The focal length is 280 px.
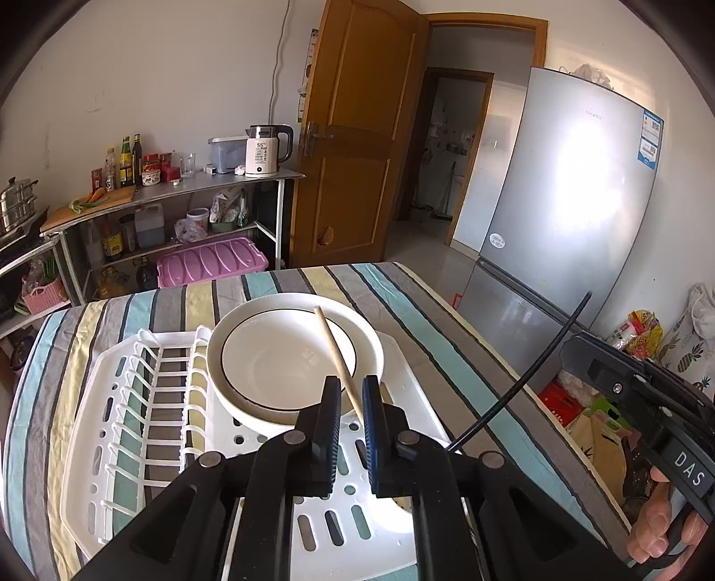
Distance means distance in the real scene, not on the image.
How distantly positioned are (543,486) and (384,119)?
5.734ft

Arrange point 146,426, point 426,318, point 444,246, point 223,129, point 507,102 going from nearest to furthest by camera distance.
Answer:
point 146,426 < point 426,318 < point 223,129 < point 507,102 < point 444,246

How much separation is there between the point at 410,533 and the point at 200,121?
1655mm

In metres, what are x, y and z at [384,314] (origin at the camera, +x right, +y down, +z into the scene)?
(0.047, 0.003, 0.425)

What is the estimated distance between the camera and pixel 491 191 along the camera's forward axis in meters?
2.248

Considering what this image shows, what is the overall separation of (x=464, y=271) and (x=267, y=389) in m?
2.492

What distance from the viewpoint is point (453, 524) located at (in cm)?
4.5

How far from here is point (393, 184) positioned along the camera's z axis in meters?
1.697

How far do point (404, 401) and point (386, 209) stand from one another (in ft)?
5.685

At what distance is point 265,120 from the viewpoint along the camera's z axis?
4.034ft

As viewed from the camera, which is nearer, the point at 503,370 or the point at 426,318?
the point at 503,370

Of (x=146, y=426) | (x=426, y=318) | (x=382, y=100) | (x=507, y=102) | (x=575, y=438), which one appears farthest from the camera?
(x=507, y=102)

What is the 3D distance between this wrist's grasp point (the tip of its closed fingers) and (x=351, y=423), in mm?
149

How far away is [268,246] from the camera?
1.414 meters

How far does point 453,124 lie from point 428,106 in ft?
1.991

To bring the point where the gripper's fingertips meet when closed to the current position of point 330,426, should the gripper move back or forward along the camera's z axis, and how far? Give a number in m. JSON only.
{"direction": "back", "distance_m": 0.046}

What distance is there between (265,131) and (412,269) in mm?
1586

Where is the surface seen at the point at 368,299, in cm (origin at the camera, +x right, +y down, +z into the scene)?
(2.2, -2.3, 45.0)

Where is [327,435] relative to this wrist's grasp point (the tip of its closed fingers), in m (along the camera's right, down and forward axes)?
(-0.008, 0.004, -0.051)

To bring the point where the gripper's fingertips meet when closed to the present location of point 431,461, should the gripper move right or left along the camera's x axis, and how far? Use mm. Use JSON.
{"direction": "right", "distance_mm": 22}

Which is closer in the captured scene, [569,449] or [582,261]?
[569,449]

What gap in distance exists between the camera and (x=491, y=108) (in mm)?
1837

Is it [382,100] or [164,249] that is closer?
[164,249]

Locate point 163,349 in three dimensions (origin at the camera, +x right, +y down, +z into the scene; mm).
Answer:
(-238, 45, 282)

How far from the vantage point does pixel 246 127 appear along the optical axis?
3.880 ft

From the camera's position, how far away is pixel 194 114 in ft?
3.090

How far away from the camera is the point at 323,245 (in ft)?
5.340
